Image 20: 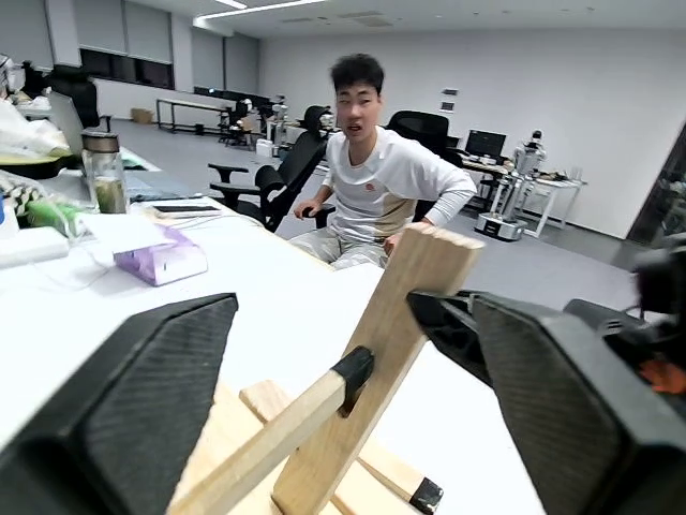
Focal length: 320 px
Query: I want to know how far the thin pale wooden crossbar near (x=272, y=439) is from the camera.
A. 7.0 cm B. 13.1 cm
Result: B
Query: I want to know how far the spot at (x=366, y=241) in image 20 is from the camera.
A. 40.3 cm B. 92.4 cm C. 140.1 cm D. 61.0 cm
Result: C
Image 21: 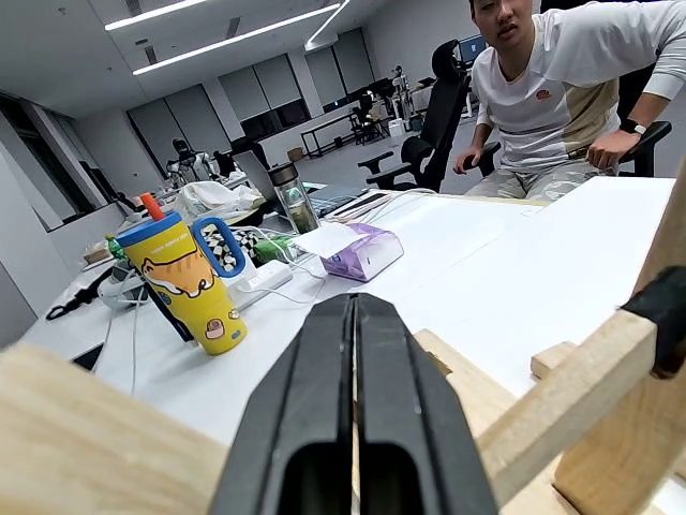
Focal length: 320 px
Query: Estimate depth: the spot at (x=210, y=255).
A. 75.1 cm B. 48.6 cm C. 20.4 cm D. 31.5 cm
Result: B
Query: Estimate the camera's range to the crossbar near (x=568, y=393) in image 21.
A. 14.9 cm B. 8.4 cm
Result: B
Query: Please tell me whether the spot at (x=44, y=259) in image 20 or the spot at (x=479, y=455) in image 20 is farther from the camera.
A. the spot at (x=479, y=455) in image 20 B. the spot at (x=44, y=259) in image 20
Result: B
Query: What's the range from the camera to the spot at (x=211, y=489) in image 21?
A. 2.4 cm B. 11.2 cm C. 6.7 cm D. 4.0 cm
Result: C
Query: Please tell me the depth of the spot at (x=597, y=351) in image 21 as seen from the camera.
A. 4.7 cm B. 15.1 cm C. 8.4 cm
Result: C
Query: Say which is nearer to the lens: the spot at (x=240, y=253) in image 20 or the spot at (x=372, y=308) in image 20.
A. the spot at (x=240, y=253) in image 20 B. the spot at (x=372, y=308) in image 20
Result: B
